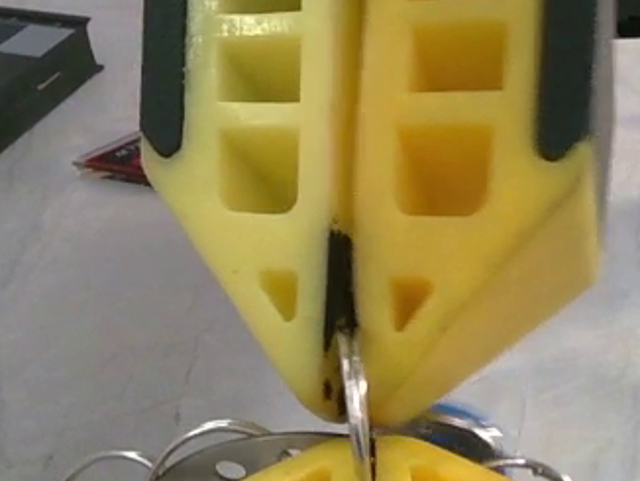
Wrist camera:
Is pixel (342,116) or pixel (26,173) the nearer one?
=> Pixel (342,116).
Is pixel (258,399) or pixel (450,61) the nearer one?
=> Pixel (450,61).
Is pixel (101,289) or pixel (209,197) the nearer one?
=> Pixel (209,197).
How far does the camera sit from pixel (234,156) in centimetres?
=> Around 9.3 cm.
